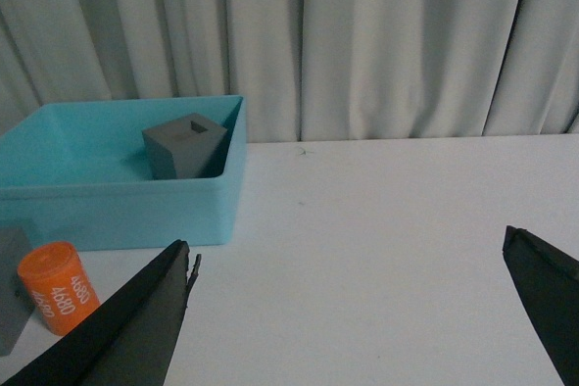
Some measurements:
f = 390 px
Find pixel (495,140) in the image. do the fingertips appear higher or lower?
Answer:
lower
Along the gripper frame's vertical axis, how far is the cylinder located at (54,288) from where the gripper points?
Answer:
21.3 centimeters down
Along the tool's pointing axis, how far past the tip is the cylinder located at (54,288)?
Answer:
16.9 centimeters
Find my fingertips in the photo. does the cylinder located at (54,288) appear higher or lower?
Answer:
lower
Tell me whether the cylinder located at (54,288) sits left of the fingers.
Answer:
yes
